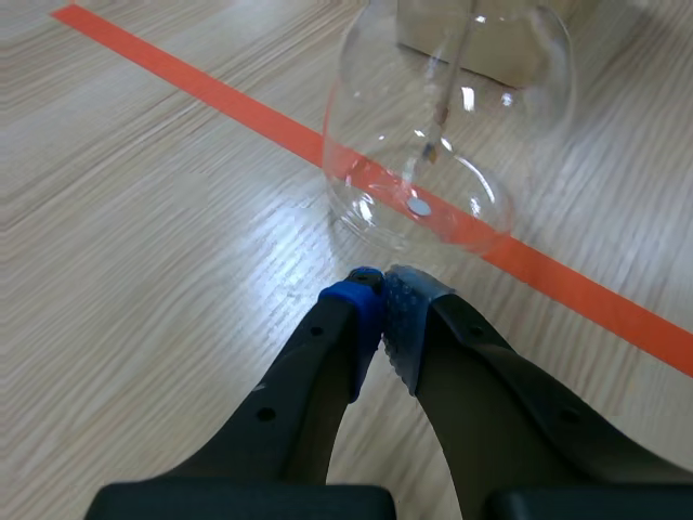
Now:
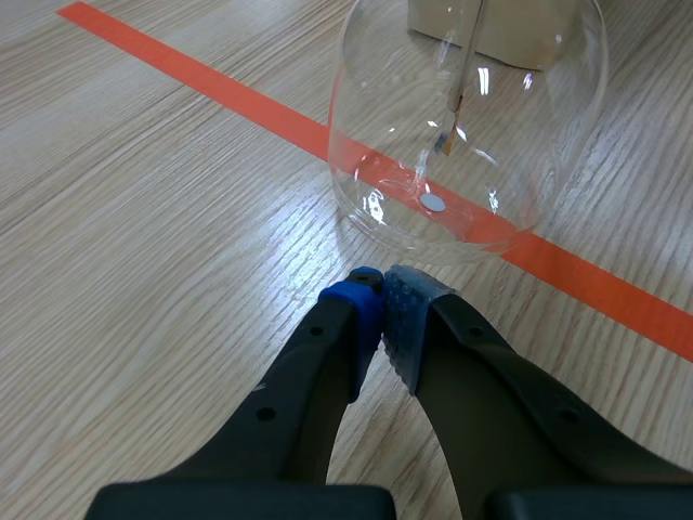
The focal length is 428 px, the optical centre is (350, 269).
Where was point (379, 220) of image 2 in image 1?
[369, 222]
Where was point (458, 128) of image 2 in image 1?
[443, 138]
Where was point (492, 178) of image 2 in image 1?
[474, 185]
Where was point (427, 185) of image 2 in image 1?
[413, 191]
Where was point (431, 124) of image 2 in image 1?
[418, 133]
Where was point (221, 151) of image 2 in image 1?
[218, 154]
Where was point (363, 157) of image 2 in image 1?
[354, 163]
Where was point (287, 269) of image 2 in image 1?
[282, 268]
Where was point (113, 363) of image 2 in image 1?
[117, 356]
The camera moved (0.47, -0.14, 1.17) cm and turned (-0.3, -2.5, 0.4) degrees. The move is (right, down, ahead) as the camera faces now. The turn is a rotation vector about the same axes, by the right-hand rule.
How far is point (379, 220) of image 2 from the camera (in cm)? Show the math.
Match in image 1: (369, 222)
Lens distortion: small
Without the rotation = (369, 222) rotated by (0.3, 2.5, -0.4) degrees = (387, 219)
Shift in x = 387 - 379 = 8 px, too small to triangulate
Depth ~ 18.9 cm
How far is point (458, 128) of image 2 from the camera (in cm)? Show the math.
Match in image 1: (443, 138)
Lens distortion: small
Without the rotation = (443, 138) rotated by (0.3, 2.5, -0.4) degrees = (462, 133)
Shift in y = 133 - 128 = 5 px, too small to triangulate
Depth ~ 22.1 cm
